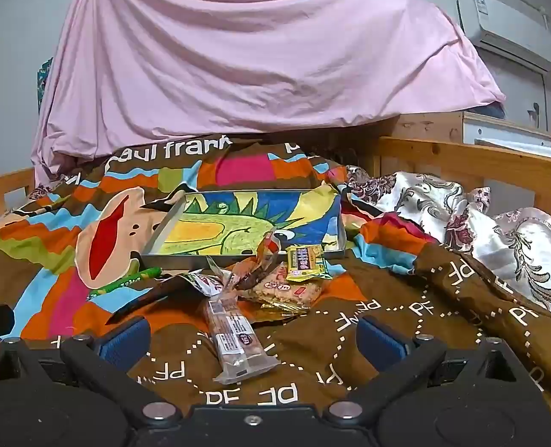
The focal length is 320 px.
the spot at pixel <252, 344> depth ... 0.28m
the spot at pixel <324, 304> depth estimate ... 0.35m
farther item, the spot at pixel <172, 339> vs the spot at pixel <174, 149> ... the spot at pixel <174, 149>
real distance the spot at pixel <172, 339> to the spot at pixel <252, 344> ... 0.10m
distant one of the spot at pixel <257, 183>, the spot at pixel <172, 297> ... the spot at pixel <257, 183>
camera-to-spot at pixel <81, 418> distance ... 0.04m
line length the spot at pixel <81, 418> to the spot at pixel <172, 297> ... 0.37m
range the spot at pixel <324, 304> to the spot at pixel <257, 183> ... 0.47m
